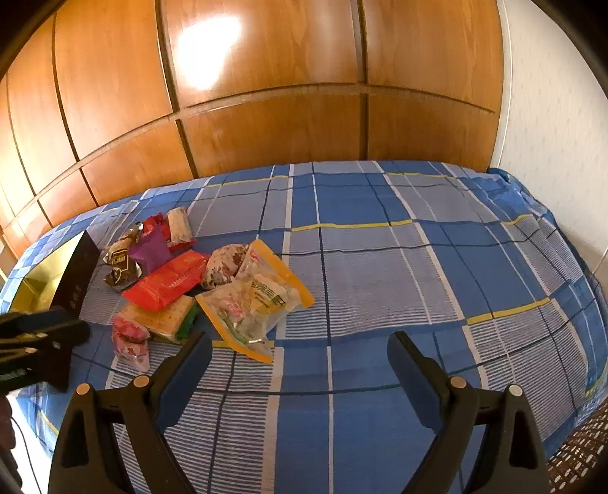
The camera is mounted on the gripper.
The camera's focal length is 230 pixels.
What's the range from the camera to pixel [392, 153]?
Approx. 17.9 inches
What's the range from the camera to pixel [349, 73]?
Approx. 13.2 inches
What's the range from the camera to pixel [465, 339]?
Approx. 6.5 inches
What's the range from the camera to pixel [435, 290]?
Approx. 8.2 inches
